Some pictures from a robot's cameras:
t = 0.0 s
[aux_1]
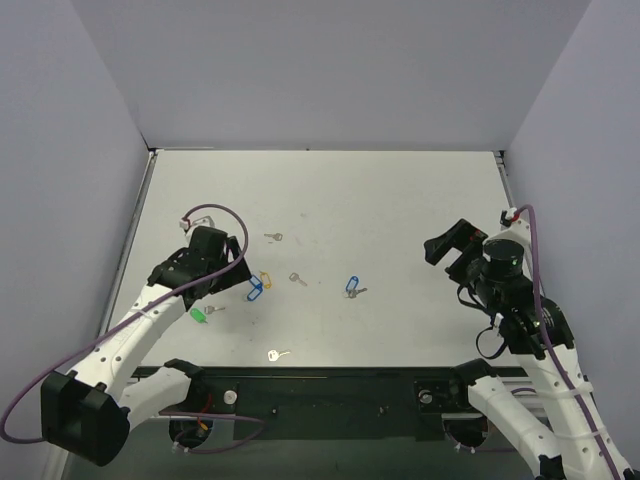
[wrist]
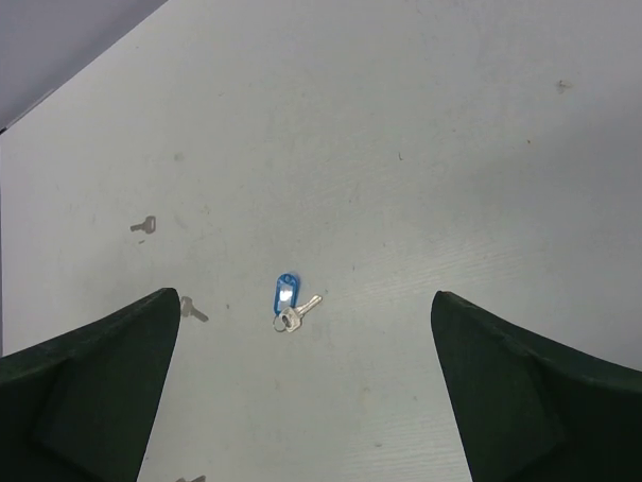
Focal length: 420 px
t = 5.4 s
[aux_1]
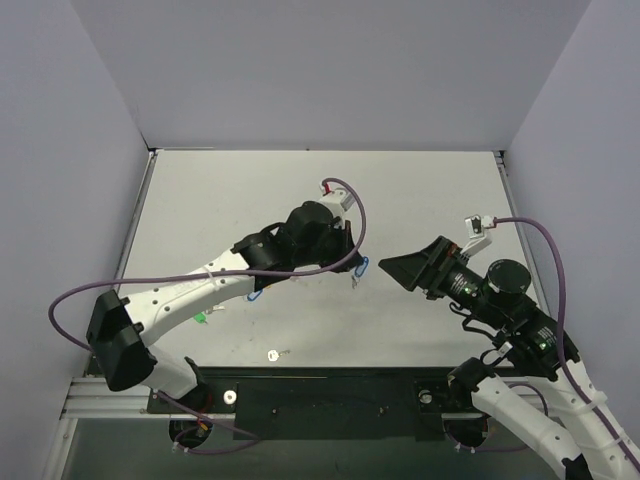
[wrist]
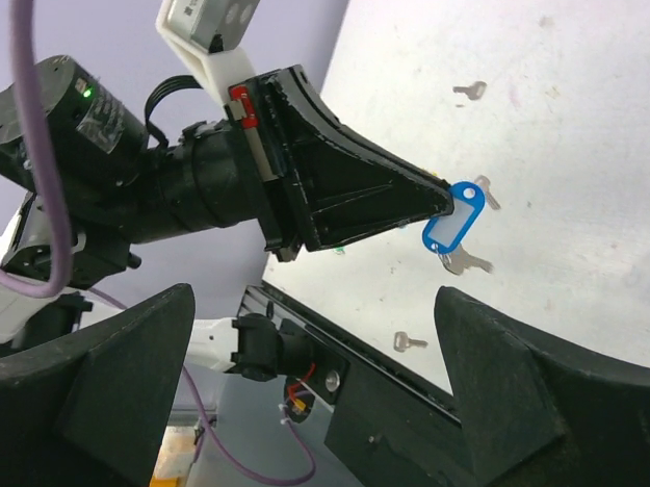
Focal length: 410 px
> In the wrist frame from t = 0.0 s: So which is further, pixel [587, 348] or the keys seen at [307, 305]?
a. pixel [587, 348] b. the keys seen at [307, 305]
b.
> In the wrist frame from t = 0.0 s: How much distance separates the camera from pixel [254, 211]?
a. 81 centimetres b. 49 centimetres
b.
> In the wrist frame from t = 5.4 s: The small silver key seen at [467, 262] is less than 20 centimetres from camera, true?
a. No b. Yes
a.
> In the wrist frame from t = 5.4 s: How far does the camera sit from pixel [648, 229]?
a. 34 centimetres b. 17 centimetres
a.
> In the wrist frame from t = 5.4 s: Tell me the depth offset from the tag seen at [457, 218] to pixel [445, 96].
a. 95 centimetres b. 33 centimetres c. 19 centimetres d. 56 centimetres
b.
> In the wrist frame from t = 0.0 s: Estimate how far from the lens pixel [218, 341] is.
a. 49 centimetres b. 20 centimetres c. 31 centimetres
a.
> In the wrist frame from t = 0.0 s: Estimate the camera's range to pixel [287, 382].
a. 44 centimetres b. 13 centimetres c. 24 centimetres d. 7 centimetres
a.
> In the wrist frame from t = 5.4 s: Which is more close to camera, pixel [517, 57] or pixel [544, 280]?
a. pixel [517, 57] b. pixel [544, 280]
b.
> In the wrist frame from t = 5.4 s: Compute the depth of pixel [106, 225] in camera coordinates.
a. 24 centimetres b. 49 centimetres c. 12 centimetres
a.
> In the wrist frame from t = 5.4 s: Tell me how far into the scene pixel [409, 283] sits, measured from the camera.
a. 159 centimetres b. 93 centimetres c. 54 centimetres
c.
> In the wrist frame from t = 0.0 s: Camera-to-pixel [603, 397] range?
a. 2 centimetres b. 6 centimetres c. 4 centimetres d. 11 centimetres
b.
